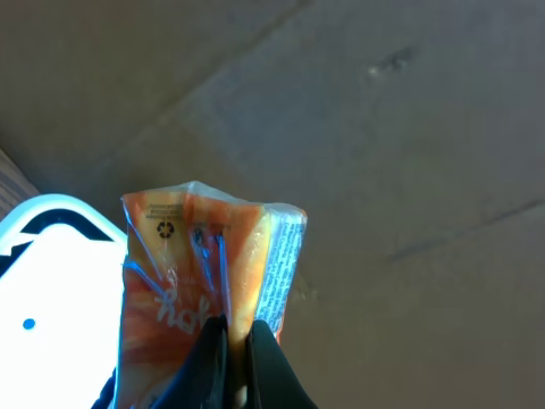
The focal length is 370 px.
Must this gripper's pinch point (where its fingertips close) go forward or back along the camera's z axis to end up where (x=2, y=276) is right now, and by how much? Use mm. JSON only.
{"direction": "forward", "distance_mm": 39}

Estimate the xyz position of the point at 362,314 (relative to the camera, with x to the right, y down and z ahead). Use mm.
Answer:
(59, 73, 251)

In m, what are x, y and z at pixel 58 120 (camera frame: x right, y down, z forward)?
(-0.140, -0.055, 0.229)

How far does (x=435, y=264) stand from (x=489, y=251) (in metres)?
0.028

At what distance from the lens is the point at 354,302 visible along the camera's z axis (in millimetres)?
247

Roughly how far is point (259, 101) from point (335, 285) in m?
0.127

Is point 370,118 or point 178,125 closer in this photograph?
point 370,118

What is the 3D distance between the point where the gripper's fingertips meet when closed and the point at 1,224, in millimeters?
115

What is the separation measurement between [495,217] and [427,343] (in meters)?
0.099

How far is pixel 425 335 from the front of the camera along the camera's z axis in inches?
9.74

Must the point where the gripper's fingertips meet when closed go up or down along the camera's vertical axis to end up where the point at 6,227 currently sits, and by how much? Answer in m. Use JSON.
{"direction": "up", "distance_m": 0.025}

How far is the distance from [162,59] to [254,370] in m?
0.181

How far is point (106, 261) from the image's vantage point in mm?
161

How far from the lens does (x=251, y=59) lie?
188 millimetres

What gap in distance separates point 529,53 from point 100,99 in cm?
22.0

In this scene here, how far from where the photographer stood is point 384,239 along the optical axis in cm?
22.1

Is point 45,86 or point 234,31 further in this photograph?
point 45,86

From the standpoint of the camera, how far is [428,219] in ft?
0.686

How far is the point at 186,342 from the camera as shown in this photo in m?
0.100

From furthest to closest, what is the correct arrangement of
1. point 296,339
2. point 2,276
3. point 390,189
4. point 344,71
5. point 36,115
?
point 296,339, point 36,115, point 390,189, point 344,71, point 2,276

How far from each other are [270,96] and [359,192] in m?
0.072

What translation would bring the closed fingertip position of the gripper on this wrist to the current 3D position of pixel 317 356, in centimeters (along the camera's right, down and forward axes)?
(4.1, 7.9, 18.3)

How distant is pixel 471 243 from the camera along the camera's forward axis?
0.211 metres

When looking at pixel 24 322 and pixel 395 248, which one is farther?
pixel 395 248

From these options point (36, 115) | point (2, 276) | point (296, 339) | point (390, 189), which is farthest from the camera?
point (296, 339)

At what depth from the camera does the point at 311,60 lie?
0.600 ft

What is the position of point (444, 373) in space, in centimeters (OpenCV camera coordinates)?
(11.6, 11.4, 25.9)
